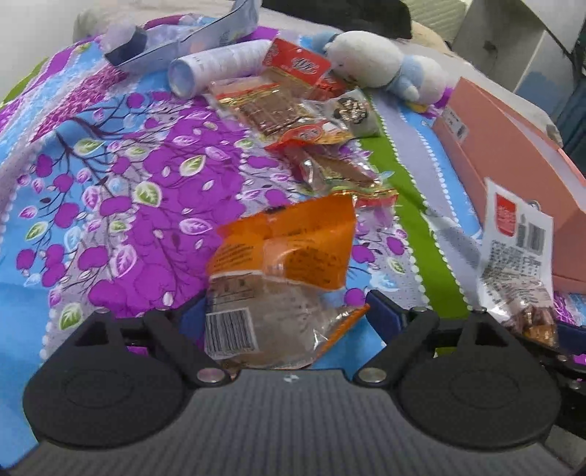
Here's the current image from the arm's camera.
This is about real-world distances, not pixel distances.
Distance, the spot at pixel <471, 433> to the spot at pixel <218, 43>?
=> 43.3 cm
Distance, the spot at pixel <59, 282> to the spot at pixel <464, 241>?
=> 33.6 cm
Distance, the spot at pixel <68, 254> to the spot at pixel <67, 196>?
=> 5.6 cm
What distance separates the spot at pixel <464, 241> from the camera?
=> 23.3 cm
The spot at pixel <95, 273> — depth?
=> 13.8 cm
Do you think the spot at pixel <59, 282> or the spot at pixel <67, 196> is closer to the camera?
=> the spot at pixel <59, 282>
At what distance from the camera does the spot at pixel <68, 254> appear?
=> 13.9 cm
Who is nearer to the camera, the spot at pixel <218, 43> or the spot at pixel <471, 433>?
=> the spot at pixel <471, 433>
